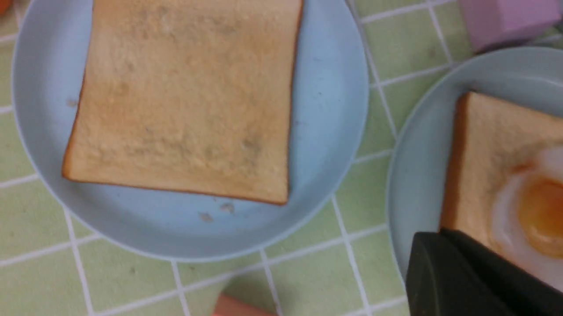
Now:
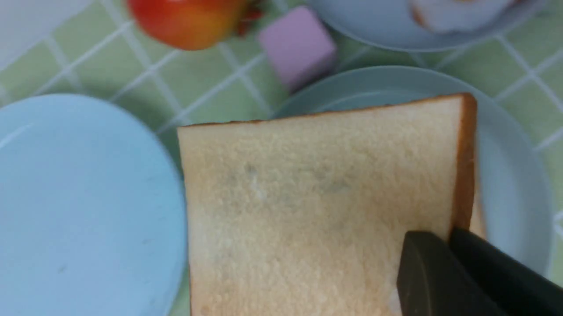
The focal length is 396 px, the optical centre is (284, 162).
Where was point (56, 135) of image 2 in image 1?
out of view
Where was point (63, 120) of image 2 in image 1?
out of view
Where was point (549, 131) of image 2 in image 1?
out of view
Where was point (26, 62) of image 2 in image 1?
out of view
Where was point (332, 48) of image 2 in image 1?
[558, 18]
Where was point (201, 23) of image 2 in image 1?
out of view
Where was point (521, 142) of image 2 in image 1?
out of view
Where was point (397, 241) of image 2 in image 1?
moved
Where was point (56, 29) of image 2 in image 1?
out of view
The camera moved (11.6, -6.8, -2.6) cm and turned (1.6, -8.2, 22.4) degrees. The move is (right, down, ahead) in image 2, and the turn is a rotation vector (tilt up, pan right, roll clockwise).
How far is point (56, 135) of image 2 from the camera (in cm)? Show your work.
In image 1: out of view, so can't triangulate
Estimated depth ≈ 28.0 cm
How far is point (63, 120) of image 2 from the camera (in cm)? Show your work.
In image 1: out of view, so can't triangulate
Estimated depth ≈ 27.7 cm
